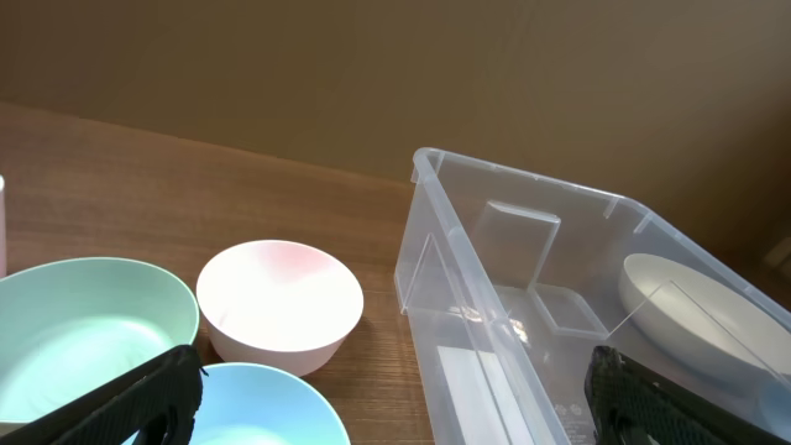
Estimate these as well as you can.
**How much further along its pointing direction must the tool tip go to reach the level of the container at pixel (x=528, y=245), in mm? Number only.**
321

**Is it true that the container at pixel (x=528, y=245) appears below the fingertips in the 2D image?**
no

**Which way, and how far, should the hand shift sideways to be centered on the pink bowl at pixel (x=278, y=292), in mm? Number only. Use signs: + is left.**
+101

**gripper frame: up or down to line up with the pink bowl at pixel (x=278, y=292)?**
down

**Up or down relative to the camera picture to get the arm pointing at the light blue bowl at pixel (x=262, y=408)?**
down

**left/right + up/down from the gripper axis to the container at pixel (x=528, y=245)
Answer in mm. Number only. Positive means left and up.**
(-147, -147)

